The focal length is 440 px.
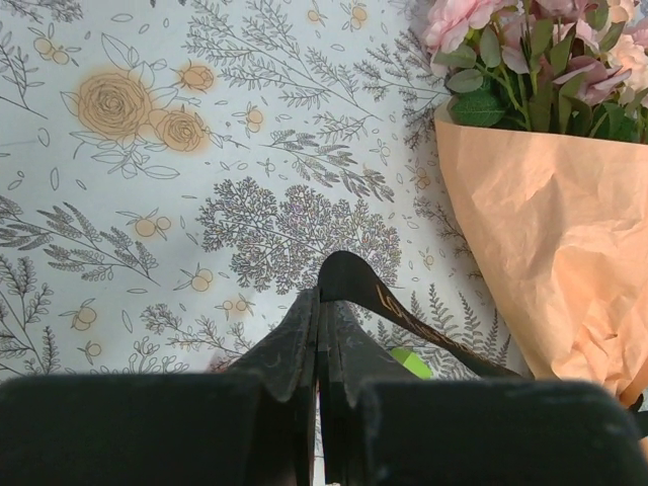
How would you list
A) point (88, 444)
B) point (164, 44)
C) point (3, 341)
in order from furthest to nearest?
point (164, 44) > point (3, 341) > point (88, 444)

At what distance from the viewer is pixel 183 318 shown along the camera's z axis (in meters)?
0.271

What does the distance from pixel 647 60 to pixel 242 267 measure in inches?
16.37

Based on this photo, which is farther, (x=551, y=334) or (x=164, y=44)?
(x=551, y=334)

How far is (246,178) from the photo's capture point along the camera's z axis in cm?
29.7

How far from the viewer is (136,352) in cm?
25.8

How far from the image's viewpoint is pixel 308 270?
309 millimetres

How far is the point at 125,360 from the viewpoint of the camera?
0.838 ft

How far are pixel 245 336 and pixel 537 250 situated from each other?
0.208 m

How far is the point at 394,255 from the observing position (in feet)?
1.114

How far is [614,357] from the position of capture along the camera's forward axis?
13.23 inches

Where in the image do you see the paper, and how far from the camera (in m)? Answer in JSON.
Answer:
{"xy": [589, 243], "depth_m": 0.287}

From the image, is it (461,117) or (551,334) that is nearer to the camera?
(551,334)

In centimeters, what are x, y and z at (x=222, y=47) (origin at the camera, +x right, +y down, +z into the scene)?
(-7.0, -13.4, 29.9)

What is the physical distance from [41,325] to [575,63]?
15.52 inches

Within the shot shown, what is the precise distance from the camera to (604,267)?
0.294 meters

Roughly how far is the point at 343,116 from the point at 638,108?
334 mm

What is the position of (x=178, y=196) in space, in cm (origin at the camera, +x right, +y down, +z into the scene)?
(-9.2, -2.9, 27.8)

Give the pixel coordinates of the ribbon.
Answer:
(406, 319)
